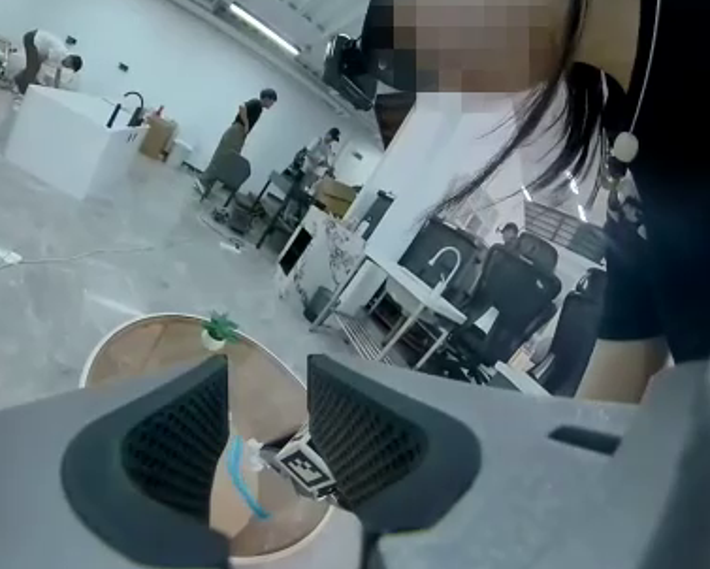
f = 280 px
What is the distance between the camera and the spot at pixel (240,93)? Use a full sentence.

The range from the camera to the spot at pixel (240,93) is 3.58 m.

Quick one: depth of the spot at pixel (46,38)? Use a full sentence.

The depth of the spot at pixel (46,38) is 1.20 m.

From where this photo was taken, how far away is the spot at pixel (68,17)? Use a full sentence.

The depth of the spot at pixel (68,17) is 1.55 m.

Compute the depth of the spot at pixel (68,325) in camera coordinates. Use a full sentence.

The scene depth at the spot at pixel (68,325) is 0.72 m.

The spot at pixel (381,228) further away than the spot at pixel (258,328)? Yes or no?

Yes.

How far is it from the spot at pixel (381,228) over to the spot at pixel (46,38)? Use a full sentence.

The spot at pixel (381,228) and the spot at pixel (46,38) sit about 4.58 m from each other.

